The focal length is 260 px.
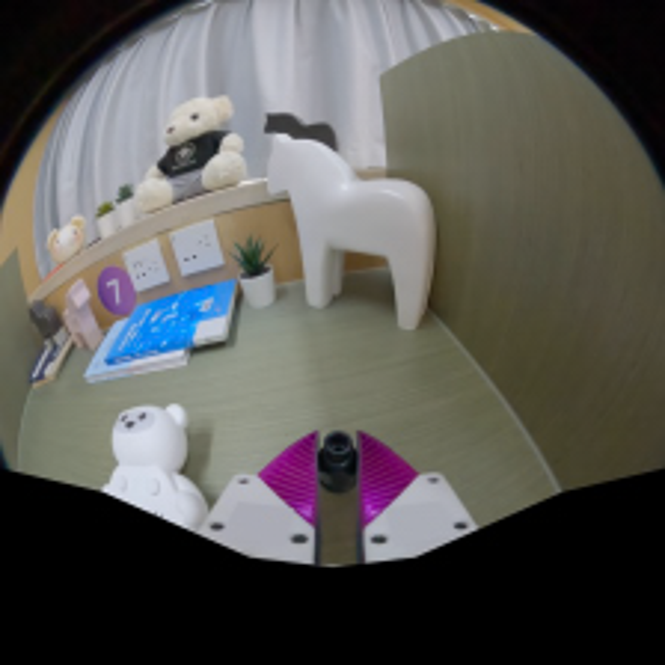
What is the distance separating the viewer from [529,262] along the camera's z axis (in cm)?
16.4

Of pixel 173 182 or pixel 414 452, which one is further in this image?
pixel 173 182

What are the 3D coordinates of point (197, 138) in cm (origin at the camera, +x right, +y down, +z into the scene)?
(-25.6, -36.6, 33.0)

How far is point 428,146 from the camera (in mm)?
243

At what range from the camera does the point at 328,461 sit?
0.135m

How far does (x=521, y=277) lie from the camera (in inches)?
7.07

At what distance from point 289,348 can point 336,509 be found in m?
0.205

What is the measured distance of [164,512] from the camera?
124mm

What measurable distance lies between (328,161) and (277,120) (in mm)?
233

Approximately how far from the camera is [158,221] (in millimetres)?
345

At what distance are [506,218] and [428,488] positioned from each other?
0.720ft

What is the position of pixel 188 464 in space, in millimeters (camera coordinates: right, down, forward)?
(-139, 128, 197)

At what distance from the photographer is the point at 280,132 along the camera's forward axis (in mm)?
370

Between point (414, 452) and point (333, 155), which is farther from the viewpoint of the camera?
point (333, 155)

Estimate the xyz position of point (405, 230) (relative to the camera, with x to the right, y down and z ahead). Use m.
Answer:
(0.078, -0.110, 0.258)

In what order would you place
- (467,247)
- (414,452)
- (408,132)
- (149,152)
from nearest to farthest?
(414,452), (467,247), (408,132), (149,152)

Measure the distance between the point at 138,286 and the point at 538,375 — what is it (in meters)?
0.617

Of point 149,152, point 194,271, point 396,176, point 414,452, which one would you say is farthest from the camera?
point 149,152

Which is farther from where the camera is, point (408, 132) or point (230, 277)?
point (230, 277)

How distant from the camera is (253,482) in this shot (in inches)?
3.63

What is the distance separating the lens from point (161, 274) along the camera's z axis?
0.395 m

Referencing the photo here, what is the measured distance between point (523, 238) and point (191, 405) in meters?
0.374

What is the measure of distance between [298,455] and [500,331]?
22.3cm
